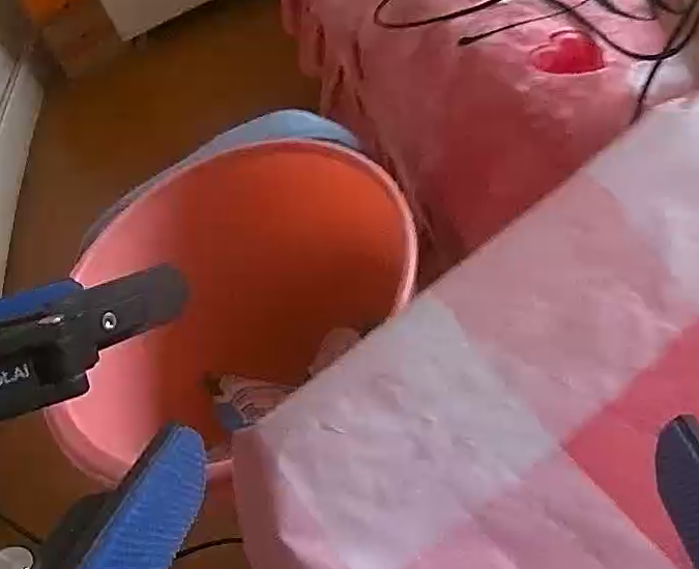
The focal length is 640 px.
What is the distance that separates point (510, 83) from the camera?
0.389 m

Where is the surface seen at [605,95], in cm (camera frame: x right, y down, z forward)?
(15.2, -11.4, 35.0)

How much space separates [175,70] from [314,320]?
132.6 centimetres

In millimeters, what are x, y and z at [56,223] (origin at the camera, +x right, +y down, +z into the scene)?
(-674, -131, 1348)

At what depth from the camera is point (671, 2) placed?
0.414 meters

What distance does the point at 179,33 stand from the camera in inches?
68.14

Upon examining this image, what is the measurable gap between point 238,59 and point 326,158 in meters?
1.273

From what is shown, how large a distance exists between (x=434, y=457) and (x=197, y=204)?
0.293 metres

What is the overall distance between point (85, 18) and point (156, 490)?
75.17 inches

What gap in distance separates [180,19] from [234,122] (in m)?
0.671

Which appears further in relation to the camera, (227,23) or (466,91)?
(227,23)

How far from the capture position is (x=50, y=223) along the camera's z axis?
1.356m

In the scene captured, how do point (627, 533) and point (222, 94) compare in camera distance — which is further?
point (222, 94)

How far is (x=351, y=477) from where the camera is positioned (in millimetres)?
148

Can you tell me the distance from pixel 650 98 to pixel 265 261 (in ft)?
0.897

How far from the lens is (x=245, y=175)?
39.3cm

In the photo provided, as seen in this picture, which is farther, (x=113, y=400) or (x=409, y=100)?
(x=409, y=100)

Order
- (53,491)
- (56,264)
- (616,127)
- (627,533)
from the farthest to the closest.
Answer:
(56,264) > (53,491) > (616,127) > (627,533)

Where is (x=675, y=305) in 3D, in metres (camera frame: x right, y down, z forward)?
(0.087, 0.006, 0.156)

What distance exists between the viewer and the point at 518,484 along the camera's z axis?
5.59 inches

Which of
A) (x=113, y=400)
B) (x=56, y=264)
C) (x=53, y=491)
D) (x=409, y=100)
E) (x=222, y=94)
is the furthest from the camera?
(x=222, y=94)

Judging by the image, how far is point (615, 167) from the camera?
0.550ft

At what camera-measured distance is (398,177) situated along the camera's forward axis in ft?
1.878
